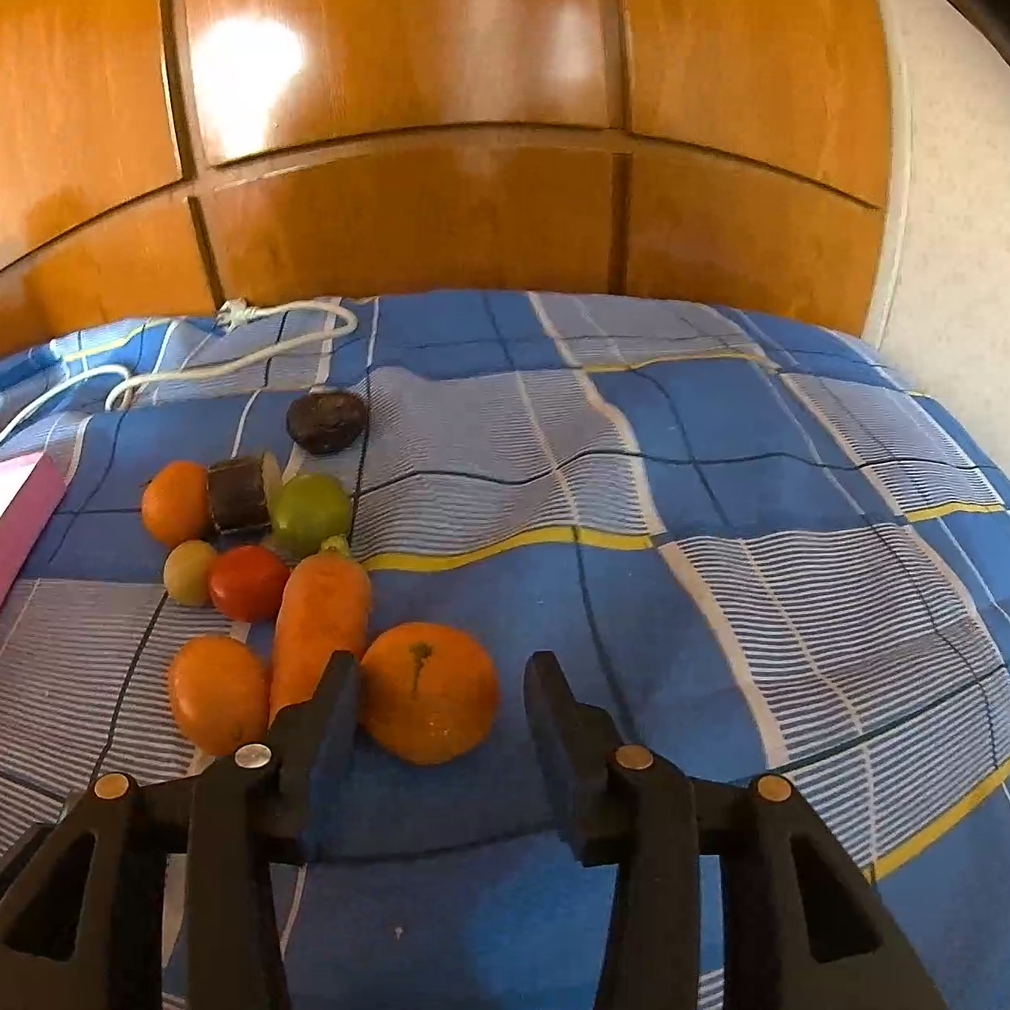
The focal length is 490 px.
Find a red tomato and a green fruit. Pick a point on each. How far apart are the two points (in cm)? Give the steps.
Red tomato: pixel (248, 575), depth ≈ 16.1 cm
Green fruit: pixel (314, 507), depth ≈ 17.7 cm
Difference across the image ≈ 3.2 cm
Depth difference = 17.7 - 16.1 = 1.6 cm
Total distance = sqrt(difference across the image^2 + depth difference^2) = sqrt(3.2^2 + 1.6^2) = 3.6 cm
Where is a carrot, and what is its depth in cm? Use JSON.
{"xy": [323, 615], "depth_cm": 13.9}
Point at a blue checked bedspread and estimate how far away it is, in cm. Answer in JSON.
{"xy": [762, 550], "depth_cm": 17.4}
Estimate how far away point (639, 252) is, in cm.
38.4
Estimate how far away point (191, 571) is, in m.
0.17
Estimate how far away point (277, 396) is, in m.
0.29
